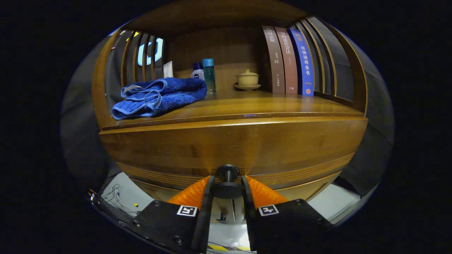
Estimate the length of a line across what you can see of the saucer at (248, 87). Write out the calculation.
Real size ≈ 7.1 cm
Edges: (236, 87), (259, 87)
Size in the image = 259 - 236 = 23 px
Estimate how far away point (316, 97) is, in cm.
22.1
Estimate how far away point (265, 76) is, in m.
0.325
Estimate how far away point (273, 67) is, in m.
0.241
